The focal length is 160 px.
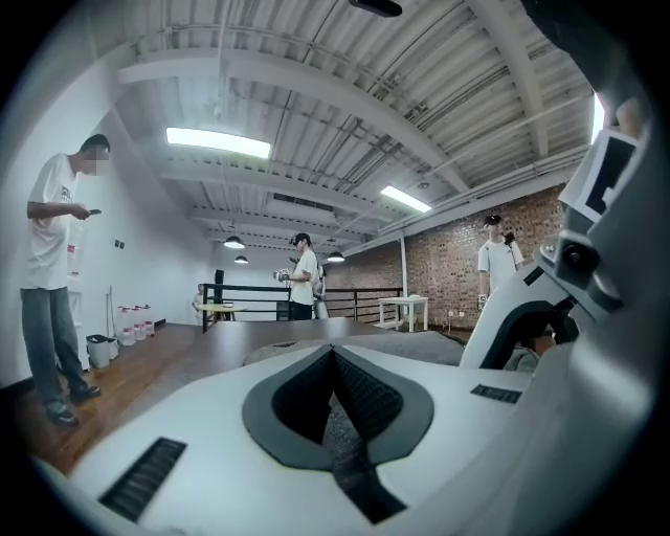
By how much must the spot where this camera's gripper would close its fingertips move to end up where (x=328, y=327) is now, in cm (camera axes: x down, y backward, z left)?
(29.7, -75.1, 3.4)

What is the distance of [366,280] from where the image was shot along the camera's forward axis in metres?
5.56

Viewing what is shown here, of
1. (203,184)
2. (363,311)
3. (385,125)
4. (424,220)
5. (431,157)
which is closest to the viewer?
(385,125)

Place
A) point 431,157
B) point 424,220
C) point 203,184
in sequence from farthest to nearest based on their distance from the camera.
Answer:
point 424,220 → point 203,184 → point 431,157

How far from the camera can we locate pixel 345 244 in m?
6.00

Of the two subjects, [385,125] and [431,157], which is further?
[431,157]

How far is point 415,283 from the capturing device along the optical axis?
152.84 inches

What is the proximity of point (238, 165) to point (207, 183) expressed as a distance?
1.04 meters

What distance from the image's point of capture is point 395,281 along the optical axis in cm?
449.0

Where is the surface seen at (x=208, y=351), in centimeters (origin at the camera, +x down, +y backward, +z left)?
(27.5, -39.1, 39.7)

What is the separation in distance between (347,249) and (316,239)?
1247mm

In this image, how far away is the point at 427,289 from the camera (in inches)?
139.74

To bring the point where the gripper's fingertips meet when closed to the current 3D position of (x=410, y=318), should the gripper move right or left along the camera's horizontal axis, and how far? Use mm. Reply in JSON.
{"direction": "right", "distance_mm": 1386}

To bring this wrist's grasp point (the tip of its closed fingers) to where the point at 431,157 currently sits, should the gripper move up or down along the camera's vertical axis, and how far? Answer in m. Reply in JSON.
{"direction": "up", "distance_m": 1.559}

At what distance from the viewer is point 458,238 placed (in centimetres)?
295.9

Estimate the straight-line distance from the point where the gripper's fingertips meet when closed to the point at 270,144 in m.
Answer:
1.99

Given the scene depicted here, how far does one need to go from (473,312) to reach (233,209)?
6.30 meters

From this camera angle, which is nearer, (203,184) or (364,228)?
(203,184)

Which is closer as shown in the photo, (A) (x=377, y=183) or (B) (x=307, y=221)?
(A) (x=377, y=183)

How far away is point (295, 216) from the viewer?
12.100ft

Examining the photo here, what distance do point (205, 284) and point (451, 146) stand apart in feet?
14.67

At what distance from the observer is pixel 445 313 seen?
3076 millimetres

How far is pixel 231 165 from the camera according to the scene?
226.7 centimetres

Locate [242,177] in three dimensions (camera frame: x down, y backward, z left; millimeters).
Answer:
(-1560, -2343, 1592)

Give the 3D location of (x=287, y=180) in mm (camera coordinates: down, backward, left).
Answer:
(-1638, -2748, 870)

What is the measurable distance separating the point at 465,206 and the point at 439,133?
1.92 meters

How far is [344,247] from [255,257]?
132.44 inches
